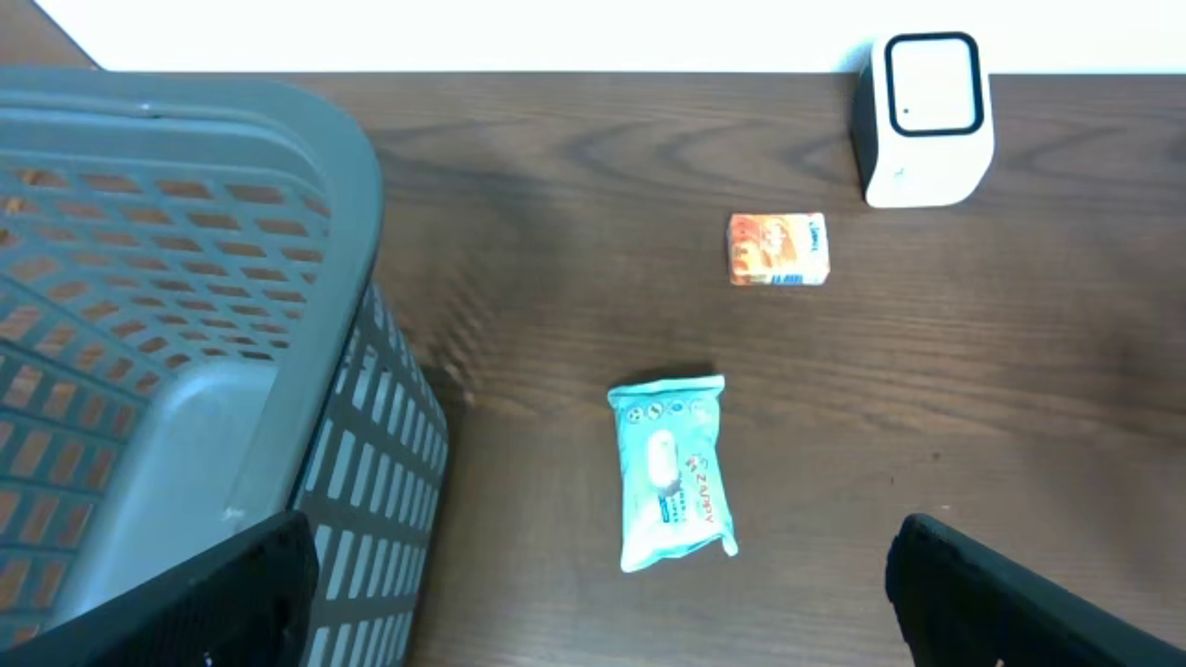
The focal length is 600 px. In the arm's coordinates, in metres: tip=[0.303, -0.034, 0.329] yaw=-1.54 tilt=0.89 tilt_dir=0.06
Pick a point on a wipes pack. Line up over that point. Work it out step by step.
Wipes pack: pixel (677, 517)
Where the gripper would land: (611, 599)
Error right in the image ≈ 0.043 m
Error up in the image ≈ 0.048 m
Image right, in the arm's axes = (cos(yaw), sin(yaw)) = (cos(-1.54), sin(-1.54)) = (0.031, -1.000)
Image up, in the arm's axes = (-sin(yaw), cos(yaw)) = (1.000, 0.031)
Move = error right × image right + error up × image up = 0.043 × (0.031, -1.000) + 0.048 × (1.000, 0.031) = (0.049, -0.042) m
Goal = tip + move = (0.303, -0.034) + (0.049, -0.042) = (0.352, -0.076) m
Length of the move = √(0.049² + (-0.042)²) = 0.065 m
Lined up to begin with (within 0.02 m)? 0.065 ≥ 0.02, so no
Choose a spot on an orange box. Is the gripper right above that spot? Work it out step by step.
Orange box: pixel (775, 239)
Where the gripper would land: (611, 599)
Error right in the image ≈ 0.131 m
Error up in the image ≈ 0.261 m
Image right, in the arm's axes = (cos(yaw), sin(yaw)) = (cos(-1.54), sin(-1.54)) = (0.031, -1.000)
Image up, in the arm's axes = (-sin(yaw), cos(yaw)) = (1.000, 0.031)
Move = error right × image right + error up × image up = 0.131 × (0.031, -1.000) + 0.261 × (1.000, 0.031) = (0.265, -0.123) m
Goal = tip + move = (0.303, -0.034) + (0.265, -0.123) = (0.568, -0.157) m
Length of the move = √(0.265² + (-0.123)²) = 0.292 m
Lined up (within 0.02 m)? 0.292 ≥ 0.02, so no
